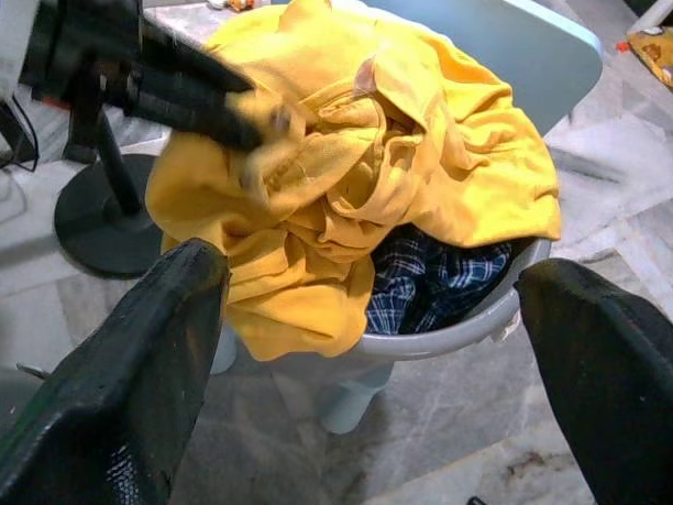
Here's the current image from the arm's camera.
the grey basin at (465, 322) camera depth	13.2 inches
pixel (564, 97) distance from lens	18.4 inches
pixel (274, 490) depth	30.1 inches
